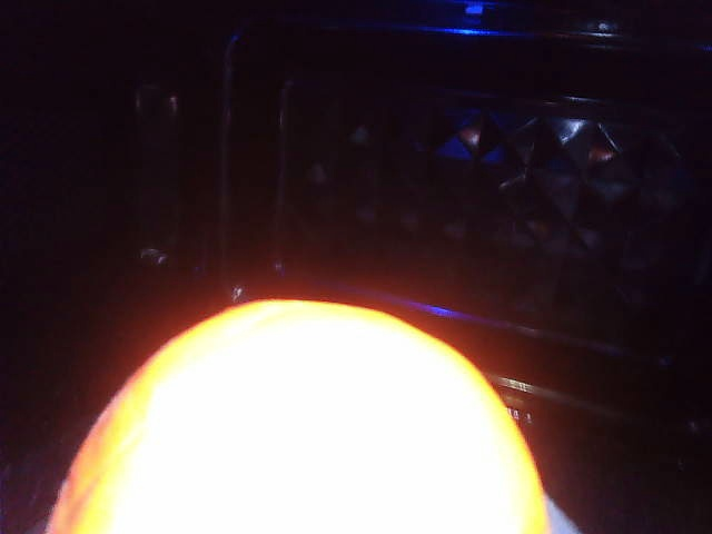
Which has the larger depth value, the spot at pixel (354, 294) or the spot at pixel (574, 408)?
the spot at pixel (354, 294)

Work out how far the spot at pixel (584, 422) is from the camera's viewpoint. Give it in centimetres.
25.3 centimetres

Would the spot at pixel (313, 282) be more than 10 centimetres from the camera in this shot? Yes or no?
yes

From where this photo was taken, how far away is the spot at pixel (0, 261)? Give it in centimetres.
21.2 centimetres

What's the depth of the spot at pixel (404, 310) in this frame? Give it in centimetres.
31.5 centimetres

